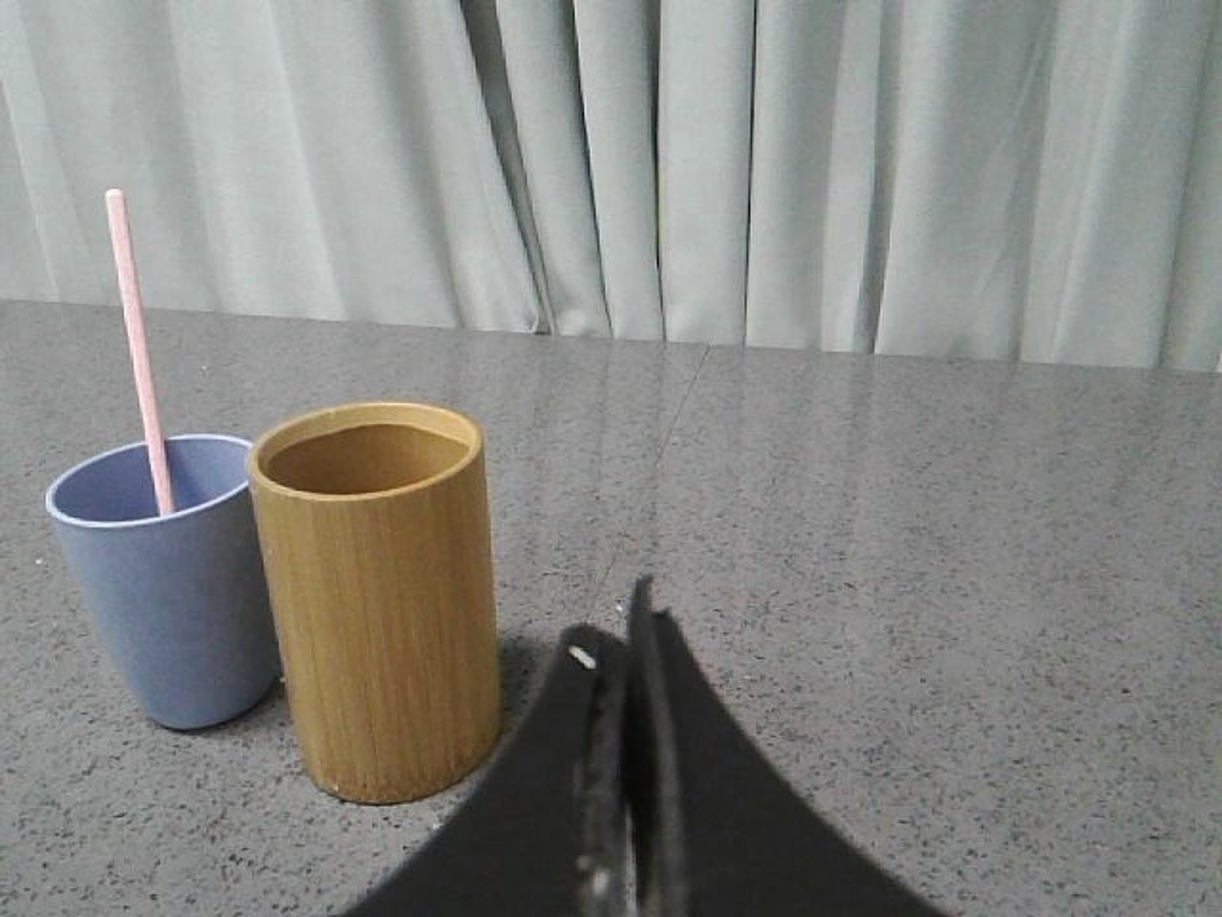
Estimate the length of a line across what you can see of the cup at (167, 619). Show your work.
Actual span ≈ 12.0 cm
Edges: (143, 441), (182, 729)
Span in pixels = √((182 − 143)² + (729 − 441)²) = 291 px
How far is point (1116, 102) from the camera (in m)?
0.664
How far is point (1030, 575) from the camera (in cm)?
48.3
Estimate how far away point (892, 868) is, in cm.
32.2
